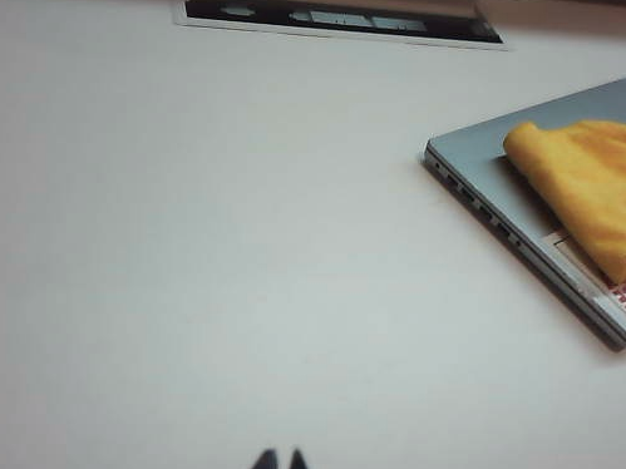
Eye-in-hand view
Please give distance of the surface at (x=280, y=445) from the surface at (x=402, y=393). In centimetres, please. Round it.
It comes to 8 cm.
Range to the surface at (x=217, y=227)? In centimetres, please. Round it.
The surface at (x=217, y=227) sits about 41 cm away.
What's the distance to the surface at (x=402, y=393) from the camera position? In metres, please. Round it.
Roughly 0.35 m from the viewpoint.
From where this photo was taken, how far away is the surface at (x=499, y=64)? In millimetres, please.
That's 659 mm.
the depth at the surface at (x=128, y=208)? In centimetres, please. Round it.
I'd say 41 cm.
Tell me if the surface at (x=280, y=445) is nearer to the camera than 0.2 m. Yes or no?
no
